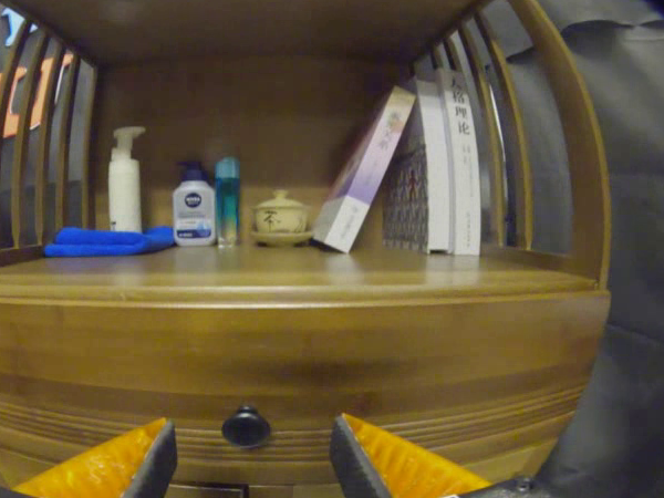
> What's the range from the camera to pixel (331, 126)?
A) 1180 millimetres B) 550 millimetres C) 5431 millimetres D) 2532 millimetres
B)
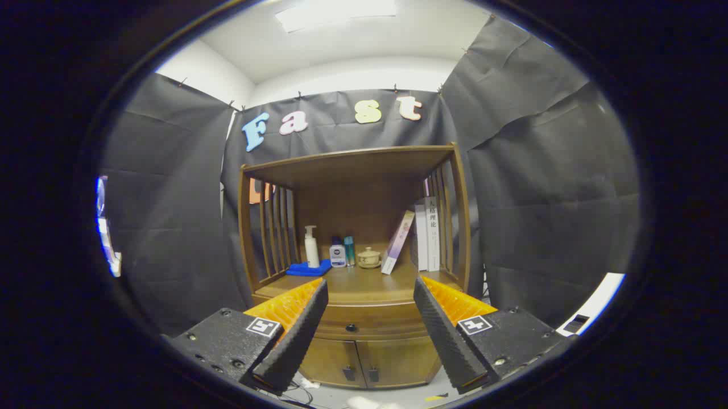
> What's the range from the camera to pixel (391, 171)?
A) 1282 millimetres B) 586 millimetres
B)
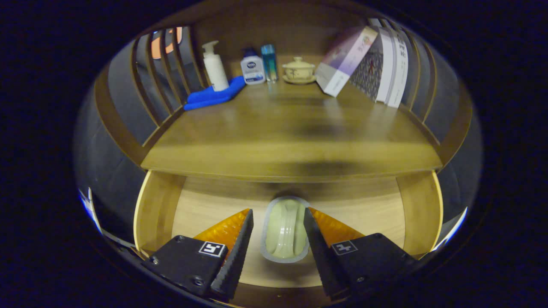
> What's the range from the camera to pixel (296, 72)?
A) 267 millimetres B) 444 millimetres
A)
